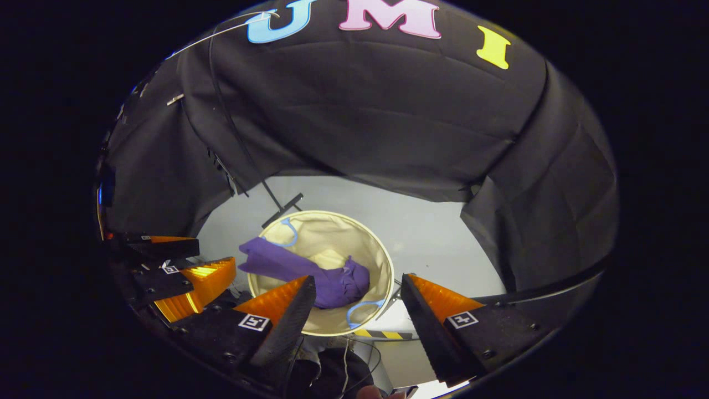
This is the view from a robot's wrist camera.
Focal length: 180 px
Report the depth value at the surface at (291,134). Answer in cm. Use a full sentence. Answer: As far as I can tell, the surface at (291,134) is 77 cm from the camera.
How far is the pale floor seen at (432,233) from me, looking through this camera, in cm? Use a full sentence. Answer: The pale floor seen at (432,233) has a depth from the camera of 83 cm.
Give me the range from the camera to the surface at (379,106). Answer in cm. Use a full sentence. Answer: The camera is separated from the surface at (379,106) by 60 cm.
How far is the surface at (353,121) from where the picture was taken, in cm? Use a full sentence. Answer: The camera is separated from the surface at (353,121) by 68 cm.
From where this photo was taken, how far away is the surface at (412,219), in cm? Use a full sentence. Answer: The camera is separated from the surface at (412,219) by 88 cm.
Estimate depth: the surface at (397,185). Answer in cm. Use a full sentence. Answer: From where the picture was taken, the surface at (397,185) is about 94 cm away.
Which is farther from the spot the photo was taken from, the surface at (282,90) or the surface at (437,244)? Use a full sentence. Answer: Of the surface at (282,90) and the surface at (437,244), the one farther from the camera is the surface at (437,244).
